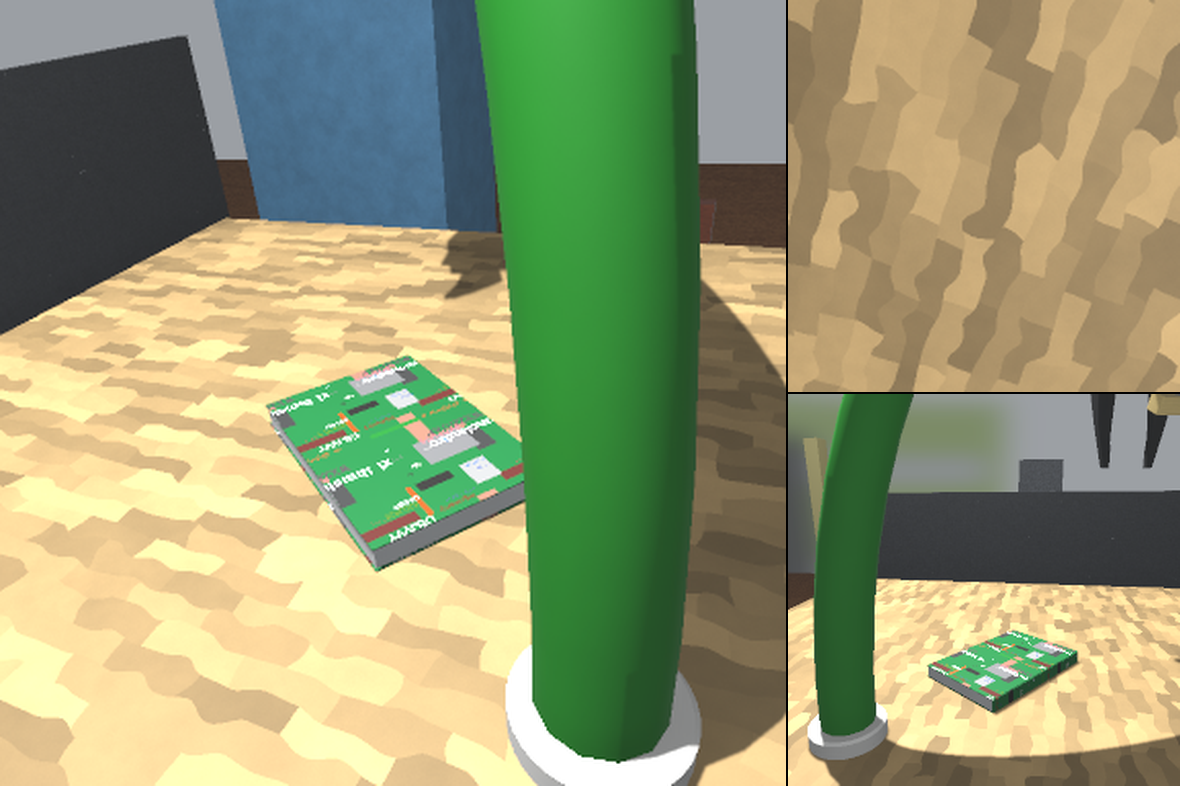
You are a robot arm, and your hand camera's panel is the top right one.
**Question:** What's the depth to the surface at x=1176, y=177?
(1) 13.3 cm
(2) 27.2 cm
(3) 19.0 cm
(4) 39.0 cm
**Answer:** 4

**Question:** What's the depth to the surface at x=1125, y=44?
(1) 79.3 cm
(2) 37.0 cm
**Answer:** 2

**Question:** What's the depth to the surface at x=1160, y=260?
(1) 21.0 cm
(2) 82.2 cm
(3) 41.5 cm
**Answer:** 3

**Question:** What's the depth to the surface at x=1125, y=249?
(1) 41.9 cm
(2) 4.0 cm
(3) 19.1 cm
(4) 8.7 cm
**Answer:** 1

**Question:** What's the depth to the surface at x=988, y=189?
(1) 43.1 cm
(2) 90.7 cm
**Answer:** 1

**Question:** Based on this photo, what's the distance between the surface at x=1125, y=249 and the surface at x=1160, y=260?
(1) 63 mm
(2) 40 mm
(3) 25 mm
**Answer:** 3

